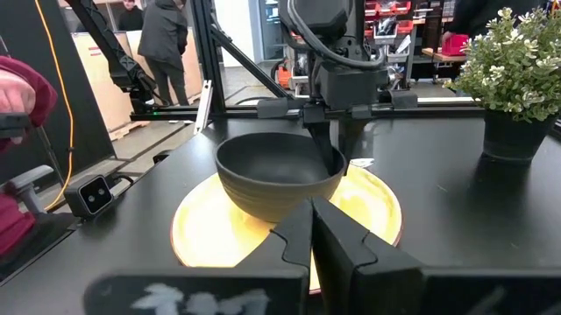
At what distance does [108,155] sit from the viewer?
2677 millimetres

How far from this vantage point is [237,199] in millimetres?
293

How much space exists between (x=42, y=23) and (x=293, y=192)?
278.0 cm

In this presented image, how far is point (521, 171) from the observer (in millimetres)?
405

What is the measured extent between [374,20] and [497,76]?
1.885 m

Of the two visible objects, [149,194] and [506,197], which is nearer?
[506,197]

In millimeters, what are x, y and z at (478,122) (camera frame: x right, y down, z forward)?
(400, -75, 576)

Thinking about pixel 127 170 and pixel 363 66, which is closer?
pixel 363 66

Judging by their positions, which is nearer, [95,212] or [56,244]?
[56,244]

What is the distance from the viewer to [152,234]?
347 millimetres

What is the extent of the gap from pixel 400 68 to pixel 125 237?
220.9cm

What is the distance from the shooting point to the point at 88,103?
2453 millimetres

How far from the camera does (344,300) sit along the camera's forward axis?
6.6 cm

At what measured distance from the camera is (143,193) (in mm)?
436

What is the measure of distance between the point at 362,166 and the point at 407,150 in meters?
0.107

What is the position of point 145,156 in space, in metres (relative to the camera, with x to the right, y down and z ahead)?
(-1.322, -0.032, 2.756)

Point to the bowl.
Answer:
[276, 178]

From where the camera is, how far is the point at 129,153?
283.0cm
